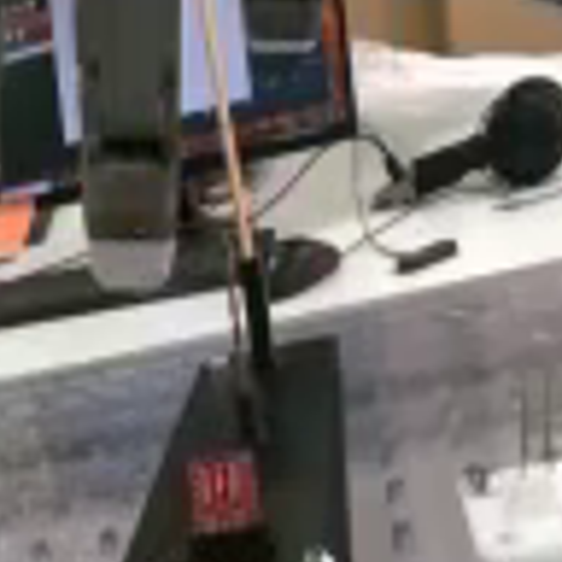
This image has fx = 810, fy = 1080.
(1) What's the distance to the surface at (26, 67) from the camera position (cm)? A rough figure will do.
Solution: 109
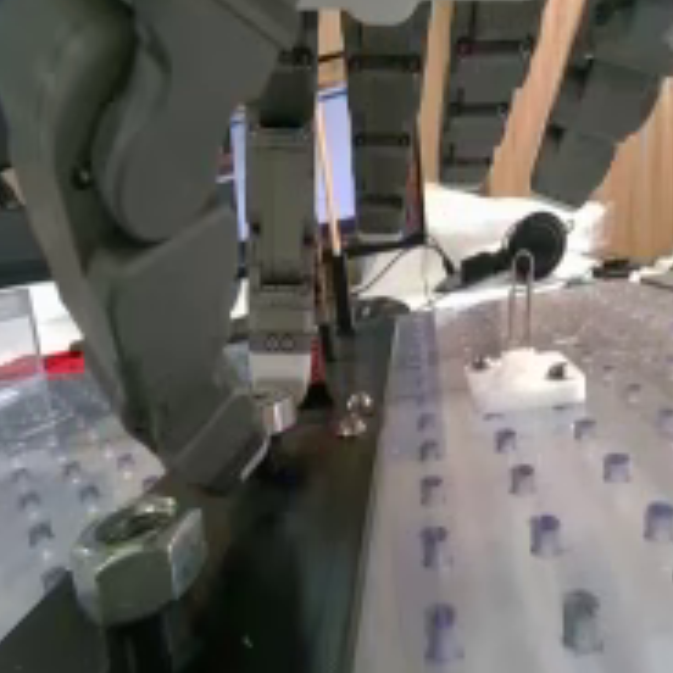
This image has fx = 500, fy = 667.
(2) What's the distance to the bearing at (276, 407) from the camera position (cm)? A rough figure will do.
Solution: 14
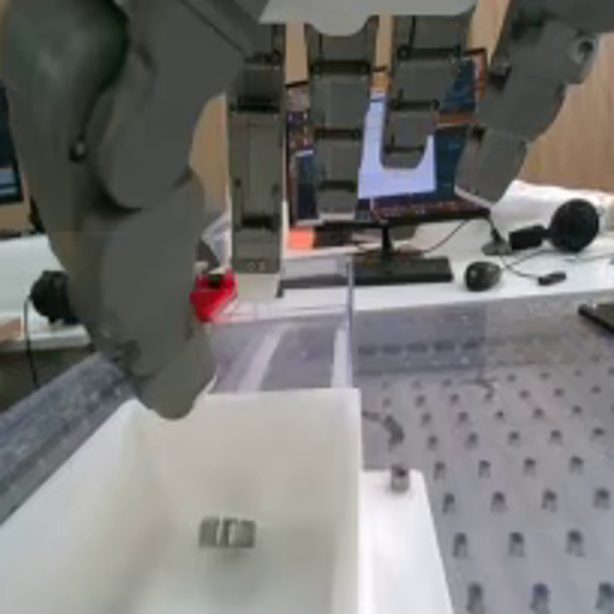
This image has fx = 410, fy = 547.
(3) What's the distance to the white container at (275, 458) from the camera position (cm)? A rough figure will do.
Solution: 17
